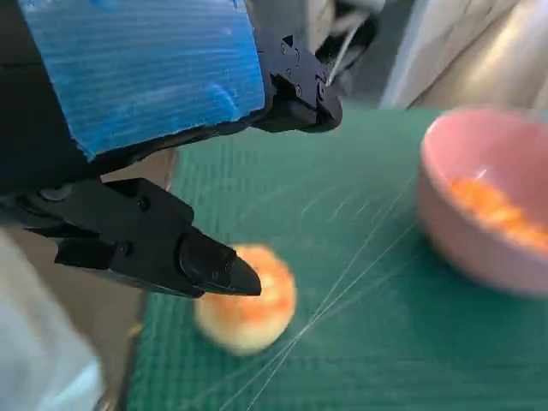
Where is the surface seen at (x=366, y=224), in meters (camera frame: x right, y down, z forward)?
(0.097, 0.018, 0.350)

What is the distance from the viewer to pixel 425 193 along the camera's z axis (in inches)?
11.12

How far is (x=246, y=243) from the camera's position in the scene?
0.319m

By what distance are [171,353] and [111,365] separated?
0.134 ft

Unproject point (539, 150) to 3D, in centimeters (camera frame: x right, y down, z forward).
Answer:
(25.9, -5.6, 32.3)

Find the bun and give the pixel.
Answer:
(247, 300)

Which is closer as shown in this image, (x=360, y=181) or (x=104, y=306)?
(x=104, y=306)

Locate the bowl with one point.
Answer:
(480, 206)

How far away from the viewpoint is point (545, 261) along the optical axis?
0.707 feet

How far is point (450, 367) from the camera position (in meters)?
0.257

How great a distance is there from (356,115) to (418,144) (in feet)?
0.320

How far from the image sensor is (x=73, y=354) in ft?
0.772

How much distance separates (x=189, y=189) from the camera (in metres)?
0.360

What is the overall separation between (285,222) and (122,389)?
7.74 inches

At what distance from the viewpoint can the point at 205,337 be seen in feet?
0.834

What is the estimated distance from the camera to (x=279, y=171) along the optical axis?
1.293 ft

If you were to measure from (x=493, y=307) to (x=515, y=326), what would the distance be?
2.1 centimetres

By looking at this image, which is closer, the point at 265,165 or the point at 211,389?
the point at 211,389

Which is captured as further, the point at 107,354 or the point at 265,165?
the point at 265,165
